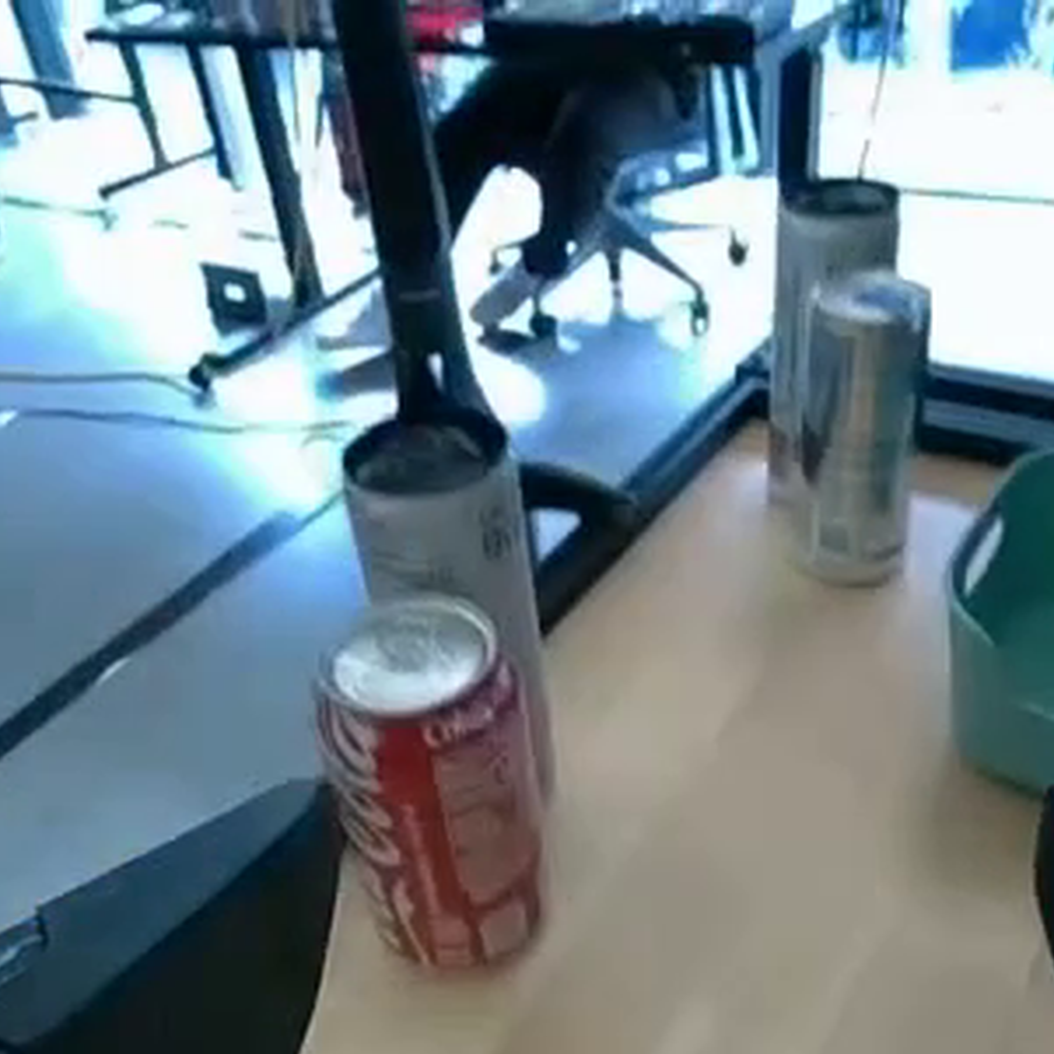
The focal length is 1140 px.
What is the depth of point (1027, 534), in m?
0.48
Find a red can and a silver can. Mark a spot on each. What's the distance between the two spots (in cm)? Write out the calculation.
Red can: pixel (418, 698), depth ≈ 32.6 cm
Silver can: pixel (435, 502), depth ≈ 35.2 cm
Gap across the image ≈ 5.9 cm
Depth gap = 35.2 − 32.6 = 2.6 cm
Distance = √(gap across the image² + depth gap²) = √(5.9² + 2.6²) = 6.4 cm
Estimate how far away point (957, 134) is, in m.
3.13
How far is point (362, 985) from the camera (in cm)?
39.7
